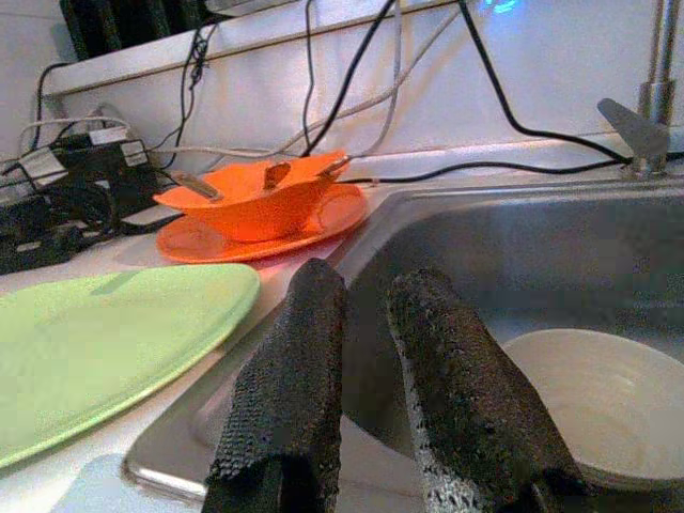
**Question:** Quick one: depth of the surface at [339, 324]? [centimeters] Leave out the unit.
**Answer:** 8.3

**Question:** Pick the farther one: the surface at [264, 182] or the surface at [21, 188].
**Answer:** surface at [21, 188]

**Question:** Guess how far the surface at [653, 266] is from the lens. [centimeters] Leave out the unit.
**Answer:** 41.0

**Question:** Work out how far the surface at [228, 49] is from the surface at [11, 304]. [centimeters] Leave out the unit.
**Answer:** 42.3

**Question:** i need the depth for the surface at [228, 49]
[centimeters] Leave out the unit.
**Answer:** 59.5

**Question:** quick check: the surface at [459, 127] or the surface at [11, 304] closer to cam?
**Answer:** surface at [11, 304]

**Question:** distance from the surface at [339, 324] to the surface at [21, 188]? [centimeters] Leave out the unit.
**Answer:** 82.4

